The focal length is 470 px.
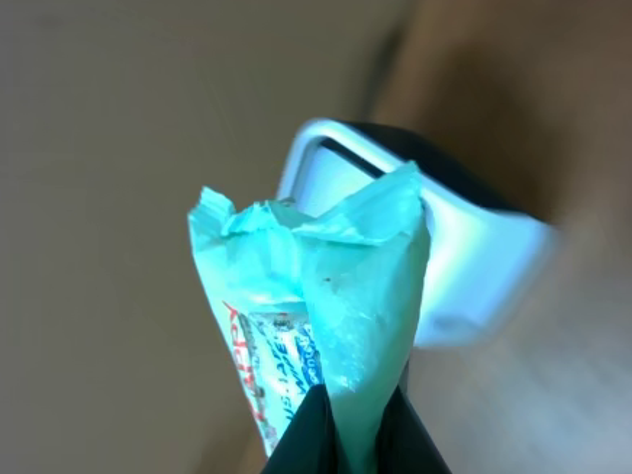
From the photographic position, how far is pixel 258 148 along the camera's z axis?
0.322m

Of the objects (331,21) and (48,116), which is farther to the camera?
(331,21)

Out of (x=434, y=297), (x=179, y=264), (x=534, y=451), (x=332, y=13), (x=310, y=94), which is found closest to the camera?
(x=434, y=297)

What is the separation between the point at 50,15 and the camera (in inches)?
8.70

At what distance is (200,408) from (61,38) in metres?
0.366

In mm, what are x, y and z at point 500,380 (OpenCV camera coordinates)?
(110, 85, 270)

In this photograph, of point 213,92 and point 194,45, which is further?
point 213,92

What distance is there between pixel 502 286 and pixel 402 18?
0.189m

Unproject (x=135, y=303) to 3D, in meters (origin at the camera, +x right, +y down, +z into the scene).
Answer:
(-0.130, 0.048, 0.354)

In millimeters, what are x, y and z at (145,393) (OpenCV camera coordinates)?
(-147, 136, 424)

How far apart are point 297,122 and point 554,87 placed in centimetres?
16.4

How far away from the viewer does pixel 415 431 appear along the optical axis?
0.230 feet

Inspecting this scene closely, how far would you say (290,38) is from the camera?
28.3cm

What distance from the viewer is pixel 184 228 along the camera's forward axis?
33.4cm

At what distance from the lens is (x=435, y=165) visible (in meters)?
0.247

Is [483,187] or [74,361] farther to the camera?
[74,361]

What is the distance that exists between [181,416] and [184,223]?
0.237 metres

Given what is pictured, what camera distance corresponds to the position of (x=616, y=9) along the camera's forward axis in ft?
0.662

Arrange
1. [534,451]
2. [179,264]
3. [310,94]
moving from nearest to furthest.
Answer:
[534,451] → [310,94] → [179,264]

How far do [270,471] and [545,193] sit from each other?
224mm

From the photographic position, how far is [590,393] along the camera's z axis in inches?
8.85

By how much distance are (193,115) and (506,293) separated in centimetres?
20.9

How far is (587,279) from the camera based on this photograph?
8.75 inches
